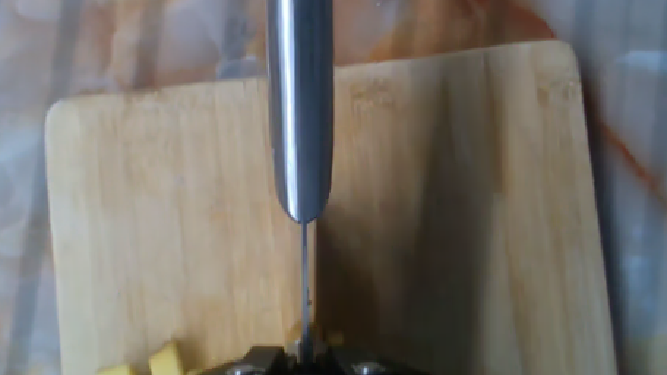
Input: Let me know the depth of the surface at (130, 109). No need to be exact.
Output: Depth: 29 centimetres.
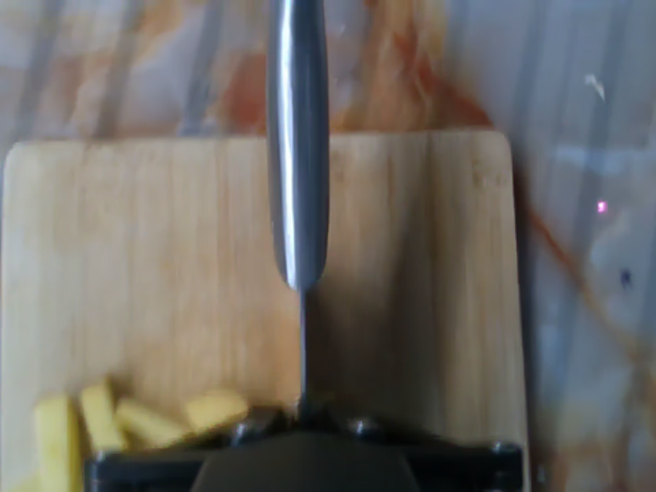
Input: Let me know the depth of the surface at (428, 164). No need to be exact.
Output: Depth: 29 centimetres.
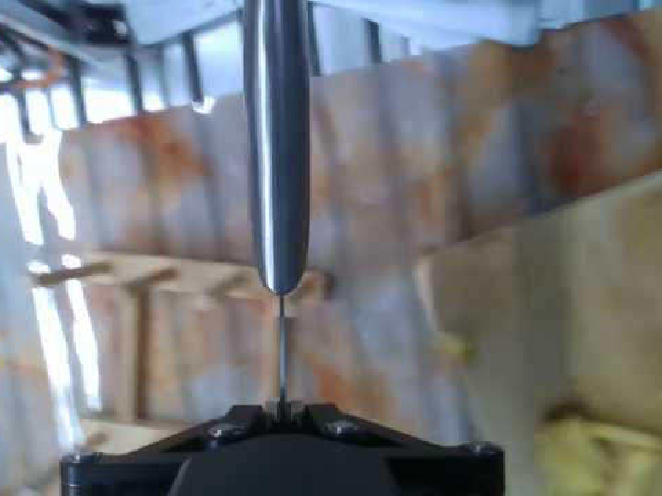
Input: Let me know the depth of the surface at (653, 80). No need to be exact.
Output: Depth: 39 centimetres.
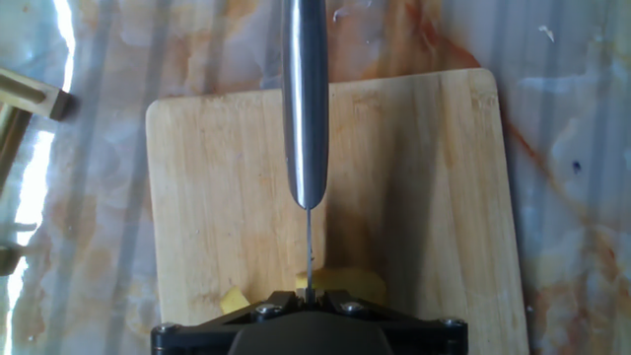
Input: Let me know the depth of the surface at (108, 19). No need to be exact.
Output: Depth: 31 centimetres.
